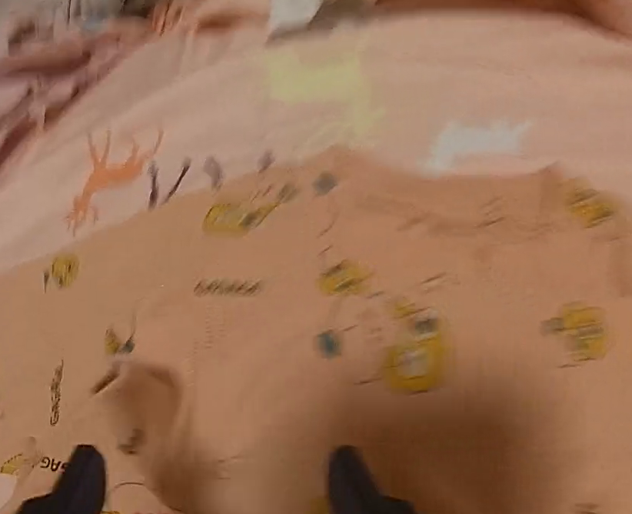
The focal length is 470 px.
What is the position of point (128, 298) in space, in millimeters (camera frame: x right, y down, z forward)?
(-94, 19, 224)

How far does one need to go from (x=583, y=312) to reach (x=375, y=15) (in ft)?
0.72

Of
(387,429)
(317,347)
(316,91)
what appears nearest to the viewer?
(387,429)

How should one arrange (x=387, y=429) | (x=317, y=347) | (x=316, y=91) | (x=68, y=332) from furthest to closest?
(x=316, y=91) > (x=68, y=332) > (x=317, y=347) > (x=387, y=429)

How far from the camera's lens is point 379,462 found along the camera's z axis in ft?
0.50

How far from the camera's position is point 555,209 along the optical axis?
0.20 metres

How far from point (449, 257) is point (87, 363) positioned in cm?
17.5

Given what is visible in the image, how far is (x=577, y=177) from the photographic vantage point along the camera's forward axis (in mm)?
201

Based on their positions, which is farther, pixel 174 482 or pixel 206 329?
pixel 206 329

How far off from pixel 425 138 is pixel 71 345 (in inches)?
8.24

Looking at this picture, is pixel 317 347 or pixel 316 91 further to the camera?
pixel 316 91

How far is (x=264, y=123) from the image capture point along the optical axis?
0.26 meters

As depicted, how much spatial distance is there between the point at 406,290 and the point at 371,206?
0.05 metres

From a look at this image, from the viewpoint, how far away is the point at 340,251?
8.15 inches

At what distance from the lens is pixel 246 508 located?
0.499ft

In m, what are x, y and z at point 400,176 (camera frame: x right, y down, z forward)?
(0.041, -0.039, 0.223)

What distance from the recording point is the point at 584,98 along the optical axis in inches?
8.77

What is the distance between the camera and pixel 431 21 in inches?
10.40

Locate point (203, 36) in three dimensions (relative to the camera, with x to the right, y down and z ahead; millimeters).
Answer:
(-83, -186, 355)

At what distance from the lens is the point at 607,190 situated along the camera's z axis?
194mm

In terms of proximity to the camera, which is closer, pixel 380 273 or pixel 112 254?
pixel 380 273

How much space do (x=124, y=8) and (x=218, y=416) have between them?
1.236ft

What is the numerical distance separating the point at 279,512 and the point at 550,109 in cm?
23.4
